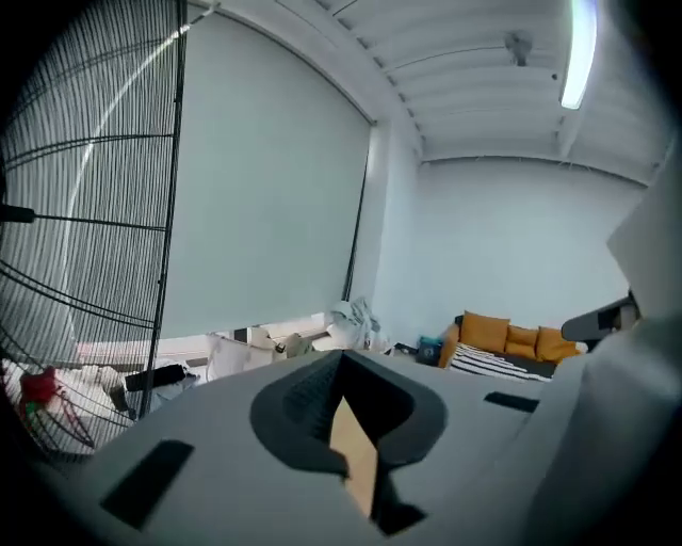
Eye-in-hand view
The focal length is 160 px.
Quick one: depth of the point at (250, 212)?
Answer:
About 70.6 cm from the camera.
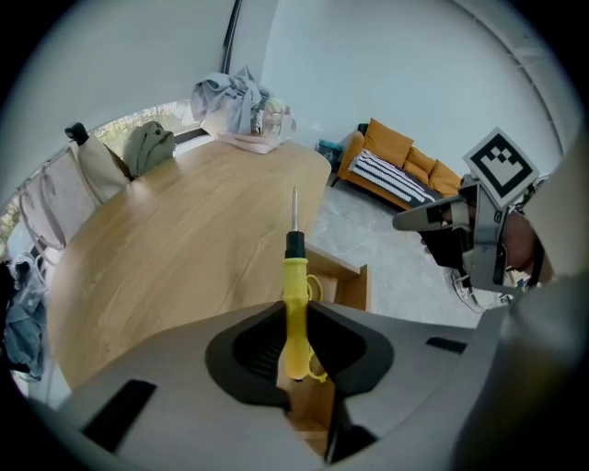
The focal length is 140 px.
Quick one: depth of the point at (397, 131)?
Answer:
About 109.3 cm from the camera.
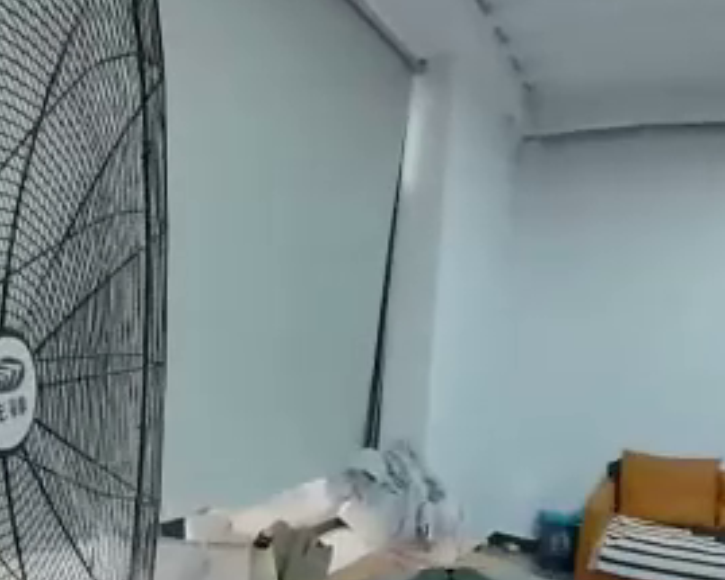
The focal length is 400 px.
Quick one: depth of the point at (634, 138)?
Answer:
About 212.0 cm from the camera.
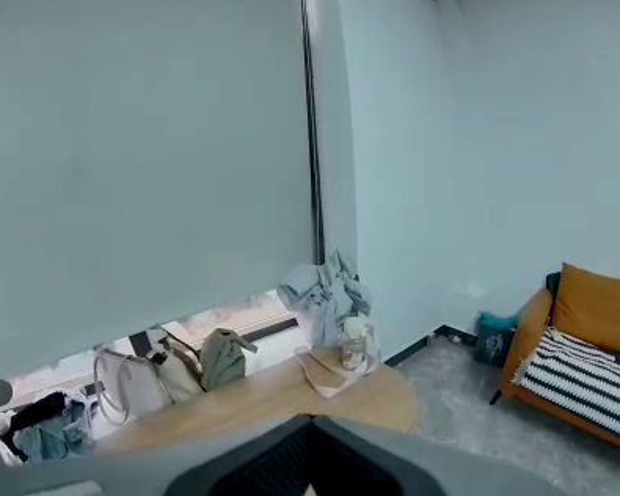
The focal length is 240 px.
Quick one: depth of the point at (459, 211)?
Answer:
About 147.1 cm from the camera.
